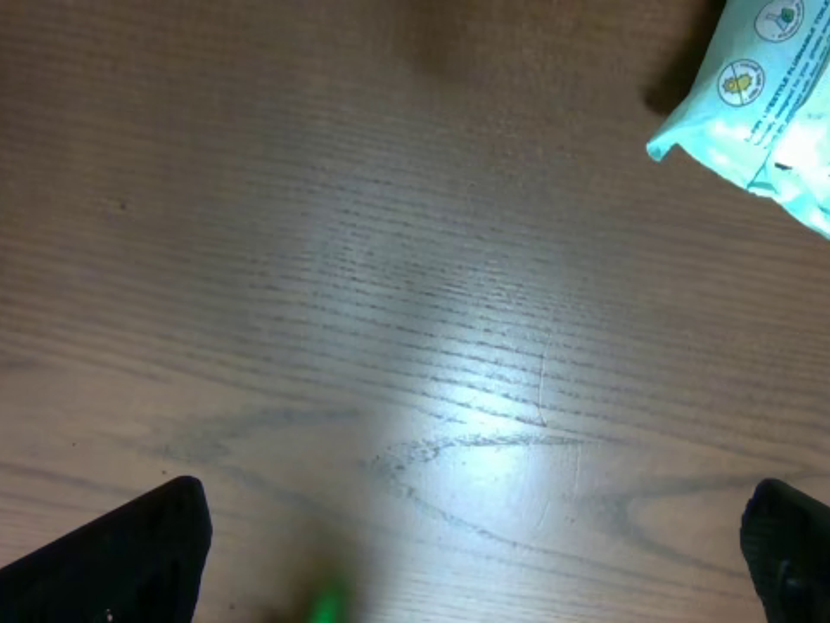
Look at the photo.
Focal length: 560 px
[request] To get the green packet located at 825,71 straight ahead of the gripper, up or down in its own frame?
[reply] up
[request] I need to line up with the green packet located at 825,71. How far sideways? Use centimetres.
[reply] right by 10.4 cm
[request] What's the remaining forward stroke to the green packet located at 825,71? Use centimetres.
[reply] 10.5 cm
